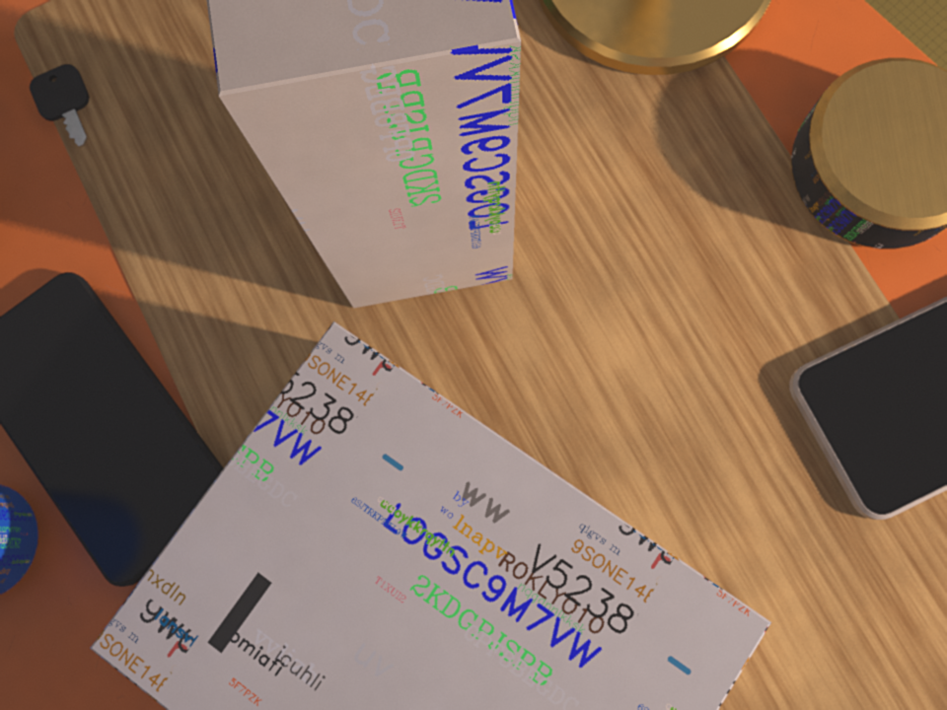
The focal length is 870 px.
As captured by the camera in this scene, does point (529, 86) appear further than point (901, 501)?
Yes

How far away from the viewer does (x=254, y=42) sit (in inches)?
8.79

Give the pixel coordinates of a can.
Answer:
[877,154]

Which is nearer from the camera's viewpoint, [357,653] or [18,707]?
[357,653]

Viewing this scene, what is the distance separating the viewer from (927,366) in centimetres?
39.9

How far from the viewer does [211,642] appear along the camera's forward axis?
1.102 ft

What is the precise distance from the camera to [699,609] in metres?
0.332

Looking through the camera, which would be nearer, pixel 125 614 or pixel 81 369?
pixel 125 614

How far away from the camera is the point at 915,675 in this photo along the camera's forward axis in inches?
14.94

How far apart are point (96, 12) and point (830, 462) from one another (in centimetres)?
43.4

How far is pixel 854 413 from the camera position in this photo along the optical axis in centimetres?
39.6

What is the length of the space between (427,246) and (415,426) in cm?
7.4

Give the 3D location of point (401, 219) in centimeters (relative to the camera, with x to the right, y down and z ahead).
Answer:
(-2.7, -5.0, 32.3)

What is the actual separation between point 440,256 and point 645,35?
0.165 m

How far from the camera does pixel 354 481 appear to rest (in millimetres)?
347

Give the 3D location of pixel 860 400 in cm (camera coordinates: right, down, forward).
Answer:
(17.6, 2.1, 39.7)

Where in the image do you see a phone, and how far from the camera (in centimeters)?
(99,428), 40.6 centimeters

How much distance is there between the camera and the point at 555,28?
0.445 metres

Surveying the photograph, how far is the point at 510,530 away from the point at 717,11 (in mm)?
279
